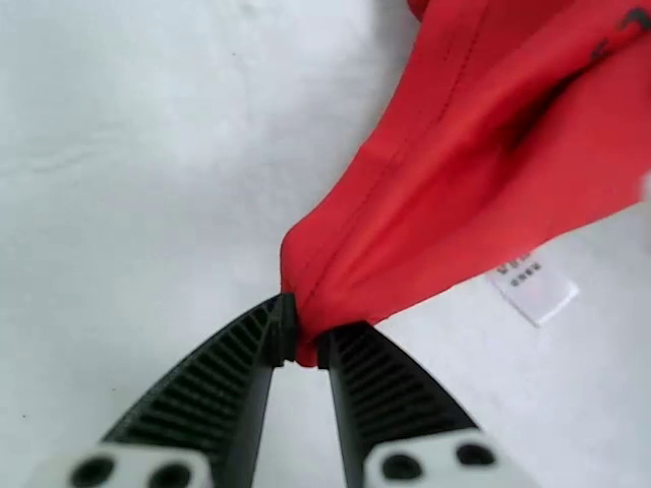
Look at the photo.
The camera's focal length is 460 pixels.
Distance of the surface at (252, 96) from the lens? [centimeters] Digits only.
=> 18.2
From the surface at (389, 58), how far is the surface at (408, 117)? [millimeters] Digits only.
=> 28
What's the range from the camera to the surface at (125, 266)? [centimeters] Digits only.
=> 20.6
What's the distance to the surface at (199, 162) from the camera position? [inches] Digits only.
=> 7.5
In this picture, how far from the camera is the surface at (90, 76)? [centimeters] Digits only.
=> 19.1
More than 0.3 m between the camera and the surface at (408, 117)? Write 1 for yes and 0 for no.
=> 0
